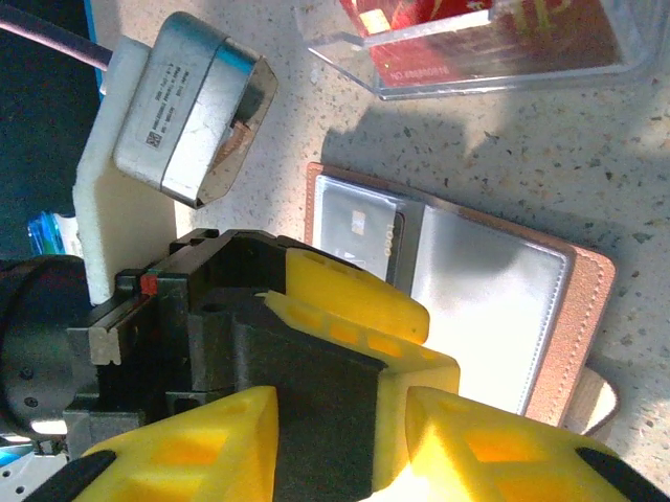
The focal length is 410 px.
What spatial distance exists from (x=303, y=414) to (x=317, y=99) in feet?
0.58

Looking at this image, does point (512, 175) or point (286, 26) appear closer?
point (512, 175)

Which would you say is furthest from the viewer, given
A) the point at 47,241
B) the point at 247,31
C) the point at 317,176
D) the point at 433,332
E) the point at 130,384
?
the point at 47,241

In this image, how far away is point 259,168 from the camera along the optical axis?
282 millimetres

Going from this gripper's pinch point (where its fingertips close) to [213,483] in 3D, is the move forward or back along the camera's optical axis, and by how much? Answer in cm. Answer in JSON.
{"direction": "back", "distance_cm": 3.8}

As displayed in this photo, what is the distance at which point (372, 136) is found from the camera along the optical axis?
19.7 centimetres

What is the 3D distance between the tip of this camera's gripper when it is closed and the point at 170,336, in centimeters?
5.2

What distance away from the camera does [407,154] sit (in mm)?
184

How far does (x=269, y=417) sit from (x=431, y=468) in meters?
0.03

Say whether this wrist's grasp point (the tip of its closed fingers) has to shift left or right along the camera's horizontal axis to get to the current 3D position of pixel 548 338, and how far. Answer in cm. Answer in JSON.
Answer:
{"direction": "right", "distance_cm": 7.1}

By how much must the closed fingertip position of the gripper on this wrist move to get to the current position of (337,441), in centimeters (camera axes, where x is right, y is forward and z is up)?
(-0.1, 0.1, -0.9)

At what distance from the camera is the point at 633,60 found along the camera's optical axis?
0.12 meters

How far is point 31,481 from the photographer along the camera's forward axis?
0.35 m

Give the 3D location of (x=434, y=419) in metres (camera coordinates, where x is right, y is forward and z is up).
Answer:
(0.018, 0.073, -0.029)

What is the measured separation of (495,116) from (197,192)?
0.11 meters

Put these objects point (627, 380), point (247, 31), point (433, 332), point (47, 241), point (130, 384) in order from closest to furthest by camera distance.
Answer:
1. point (130, 384)
2. point (627, 380)
3. point (433, 332)
4. point (247, 31)
5. point (47, 241)

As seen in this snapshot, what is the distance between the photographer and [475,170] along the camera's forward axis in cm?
16.0

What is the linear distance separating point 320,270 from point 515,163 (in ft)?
0.27

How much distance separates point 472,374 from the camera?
0.17 meters

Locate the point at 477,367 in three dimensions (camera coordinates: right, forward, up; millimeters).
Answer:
(56, 162, -45)

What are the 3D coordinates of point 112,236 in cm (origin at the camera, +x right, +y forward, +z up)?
(-6.4, 11.7, 0.5)

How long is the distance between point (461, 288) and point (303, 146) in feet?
0.42

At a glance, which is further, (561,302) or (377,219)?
(377,219)

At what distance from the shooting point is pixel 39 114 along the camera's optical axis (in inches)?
21.90

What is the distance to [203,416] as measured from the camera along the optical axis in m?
0.07

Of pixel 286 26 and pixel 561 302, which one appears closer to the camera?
pixel 561 302

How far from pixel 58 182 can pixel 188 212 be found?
0.34 metres
